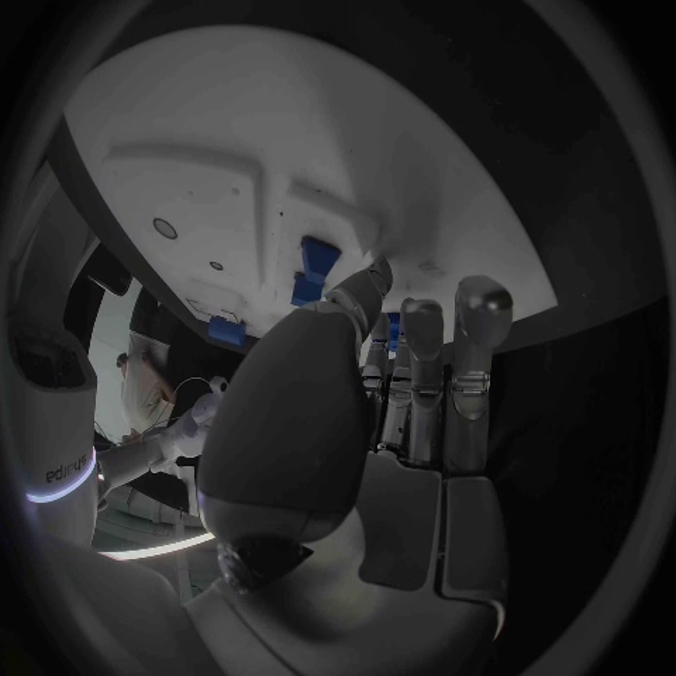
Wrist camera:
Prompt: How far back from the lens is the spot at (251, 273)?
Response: I'd say 14.9 centimetres.

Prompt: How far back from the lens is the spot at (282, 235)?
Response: I'd say 10.4 centimetres.

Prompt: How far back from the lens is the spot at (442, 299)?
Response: I'd say 14.4 centimetres.

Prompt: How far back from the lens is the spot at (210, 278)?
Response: I'd say 18.4 centimetres.

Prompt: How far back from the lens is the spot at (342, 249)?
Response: I'd say 10.8 centimetres.

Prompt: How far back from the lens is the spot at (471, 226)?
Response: I'd say 8.2 centimetres.

